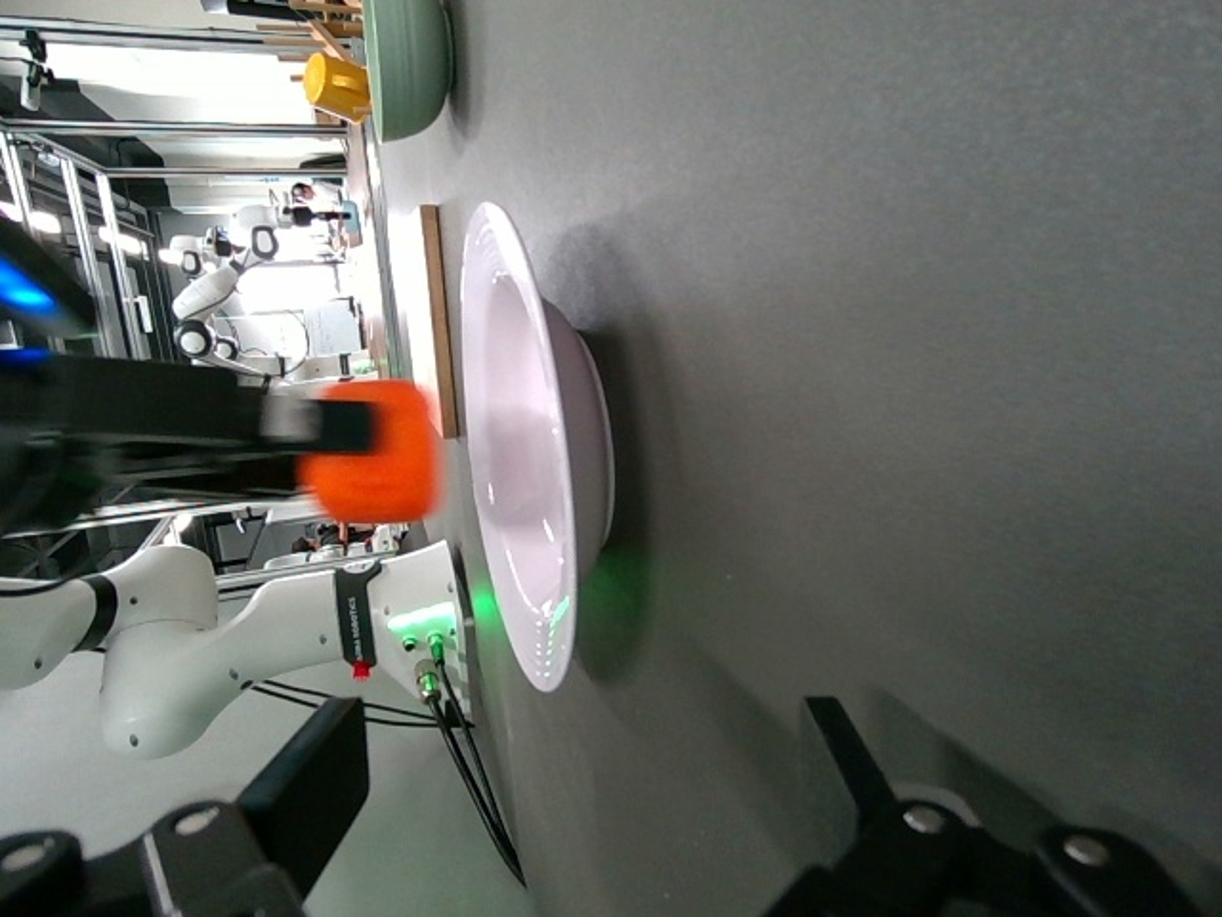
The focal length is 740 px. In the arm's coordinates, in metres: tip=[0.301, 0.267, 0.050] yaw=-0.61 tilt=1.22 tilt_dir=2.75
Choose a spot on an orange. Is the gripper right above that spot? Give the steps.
Orange: pixel (382, 449)
Spot straight below the gripper: (805, 668)
Gap right in the image ≈ -0.163 m
Gap up in the image ≈ 0.022 m
Image right, in the arm's axes = (cos(yaw), sin(yaw)) = (cos(-0.61), sin(-0.61)) = (0.820, -0.573)
Image up, in the arm's axes = (-sin(yaw), cos(yaw)) = (0.573, 0.820)
Move = gap right × image right + gap up × image up = -0.163 × (0.820, -0.573) + 0.022 × (0.573, 0.820) = (-0.121, 0.111) m
Target = tip + move = (0.301, 0.267) + (-0.121, 0.111) = (0.180, 0.378) m
Distance to move = √((-0.121)² + 0.111²) = 0.164 m
Lined up (within 0.02 m)? 0.164 ≥ 0.02, so no
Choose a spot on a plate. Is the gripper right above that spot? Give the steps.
Plate: pixel (545, 476)
Spot straight below the gripper: (805, 668)
Gap right in the image ≈ -0.210 m
Gap up in the image ≈ -0.016 m (as if seen from straight overhead; perspective puts the point's pixel above the landing spot)
Image right, in the arm's axes = (cos(yaw), sin(yaw)) = (cos(-0.61), sin(-0.61)) = (0.820, -0.573)
Image up, in the arm's axes = (-sin(yaw), cos(yaw)) = (0.573, 0.820)
Move = gap right × image right + gap up × image up = -0.210 × (0.820, -0.573) + (-0.016) × (0.573, 0.820) = (-0.181, 0.107) m
Target = tip + move = (0.301, 0.267) + (-0.181, 0.107) = (0.120, 0.374) m
Distance to move = √((-0.181)² + 0.107²) = 0.210 m
Lined up (within 0.02 m)? 0.210 ≥ 0.02, so no
